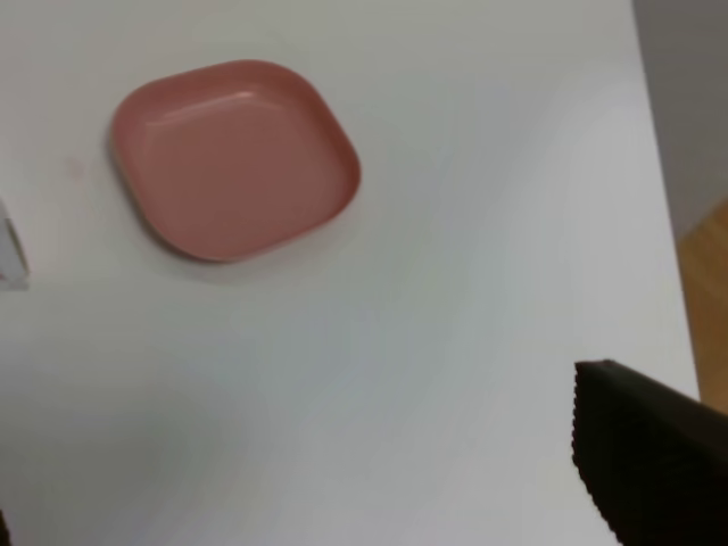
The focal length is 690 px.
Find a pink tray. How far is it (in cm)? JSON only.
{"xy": [232, 159], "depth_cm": 44.4}
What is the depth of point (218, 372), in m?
0.375
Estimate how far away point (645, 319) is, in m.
0.423
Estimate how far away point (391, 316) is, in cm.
40.3
